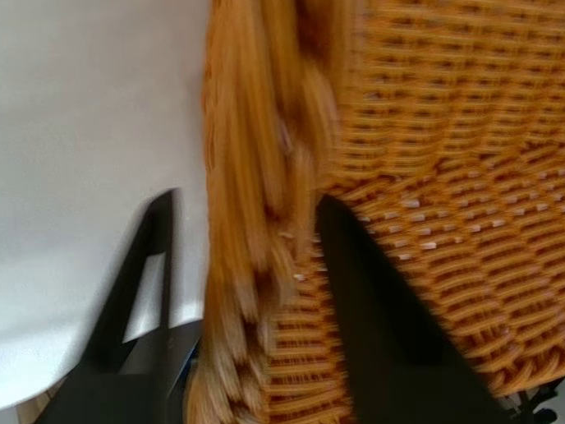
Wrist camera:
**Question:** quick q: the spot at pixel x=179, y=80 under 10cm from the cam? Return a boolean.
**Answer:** false

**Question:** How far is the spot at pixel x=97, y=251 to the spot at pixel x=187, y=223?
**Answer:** 3.4cm

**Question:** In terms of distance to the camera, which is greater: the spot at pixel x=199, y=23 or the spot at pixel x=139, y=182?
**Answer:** the spot at pixel x=139, y=182

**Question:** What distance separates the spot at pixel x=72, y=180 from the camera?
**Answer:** 15.8cm

